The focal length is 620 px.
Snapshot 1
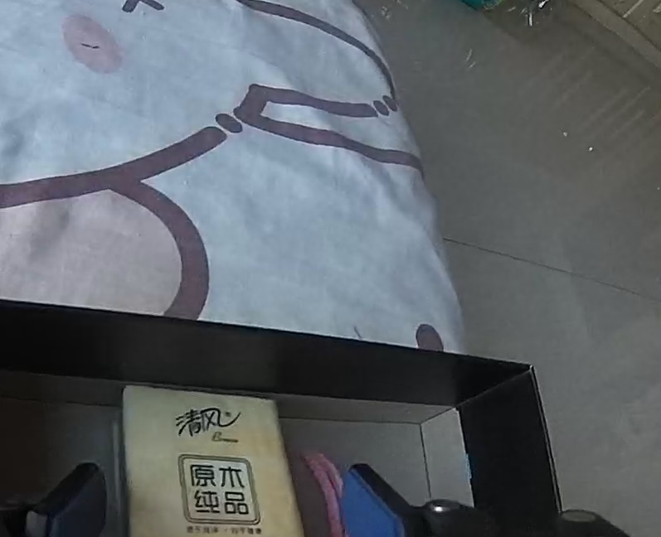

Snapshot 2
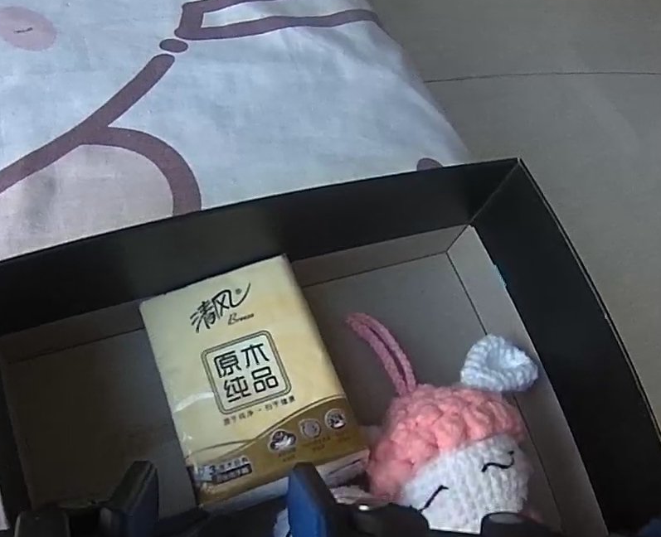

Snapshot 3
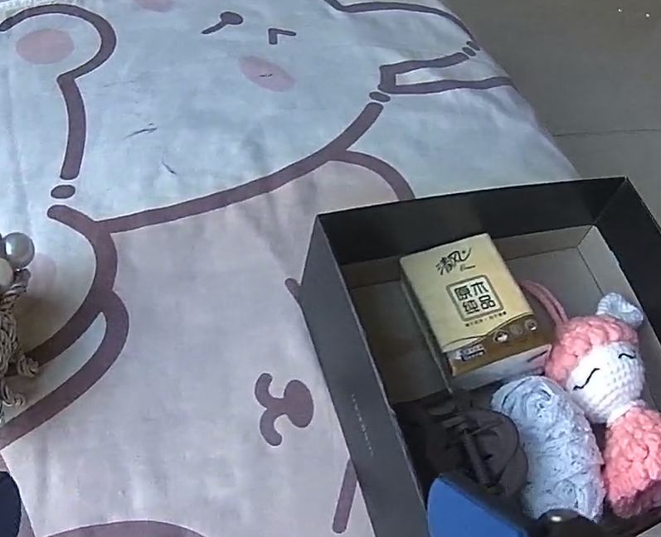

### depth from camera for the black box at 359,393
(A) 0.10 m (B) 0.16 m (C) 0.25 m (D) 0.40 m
(C)

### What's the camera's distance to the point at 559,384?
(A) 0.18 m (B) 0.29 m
(B)

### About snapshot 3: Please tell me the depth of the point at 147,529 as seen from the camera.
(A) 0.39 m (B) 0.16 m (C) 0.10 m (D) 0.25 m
(D)

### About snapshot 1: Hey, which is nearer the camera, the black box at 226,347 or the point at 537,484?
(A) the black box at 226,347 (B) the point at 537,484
(A)

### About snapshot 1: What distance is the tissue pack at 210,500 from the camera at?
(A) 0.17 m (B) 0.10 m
(A)

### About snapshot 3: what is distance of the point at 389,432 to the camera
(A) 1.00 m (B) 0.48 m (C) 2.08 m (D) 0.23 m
(D)

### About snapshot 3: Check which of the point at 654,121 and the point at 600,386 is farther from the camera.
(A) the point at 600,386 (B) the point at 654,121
(B)

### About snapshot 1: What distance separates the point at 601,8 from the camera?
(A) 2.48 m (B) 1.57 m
(B)

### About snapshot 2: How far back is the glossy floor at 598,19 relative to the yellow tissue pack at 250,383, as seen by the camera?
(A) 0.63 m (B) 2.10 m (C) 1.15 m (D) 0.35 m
(A)

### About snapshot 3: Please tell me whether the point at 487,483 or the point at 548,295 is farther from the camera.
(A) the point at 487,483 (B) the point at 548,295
(B)

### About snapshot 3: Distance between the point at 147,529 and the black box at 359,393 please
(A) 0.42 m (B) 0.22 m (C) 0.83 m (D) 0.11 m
(D)

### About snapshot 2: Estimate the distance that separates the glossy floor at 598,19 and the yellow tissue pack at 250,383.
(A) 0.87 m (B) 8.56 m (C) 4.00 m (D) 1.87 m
(A)

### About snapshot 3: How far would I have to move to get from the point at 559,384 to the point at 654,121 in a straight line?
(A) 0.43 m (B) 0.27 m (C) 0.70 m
(C)

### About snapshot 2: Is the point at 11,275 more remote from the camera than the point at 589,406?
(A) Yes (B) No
(B)

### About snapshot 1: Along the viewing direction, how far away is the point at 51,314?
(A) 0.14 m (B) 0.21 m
(A)

